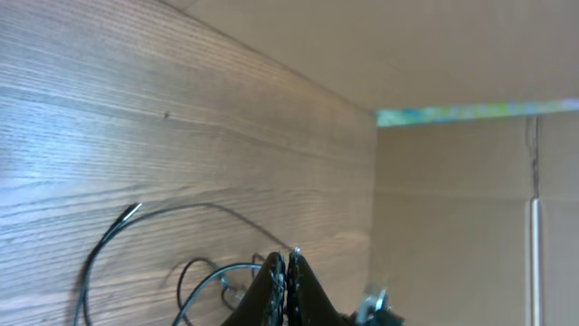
**What depth does the camera see the spot at column 137, row 123 at?**
38.7 cm.

**From where this photo was taken, how far away is the spot at column 527, row 259?**
73.7 cm.

**Is the spot at column 350, row 311 or is the spot at column 18, row 308 the farther one from the camera?**
The spot at column 350, row 311.

**Range to the spot at column 39, row 270?**
31.2 cm.

**Taking the spot at column 70, row 244 as the closer one, how much farther is the spot at column 297, row 126?**
32.3 cm.

**Checking: how far is the spot at column 350, row 311 from the spot at column 39, row 270?**
79.4 cm.

**how far the spot at column 527, row 259 from the spot at column 297, row 126**
67.6 cm.

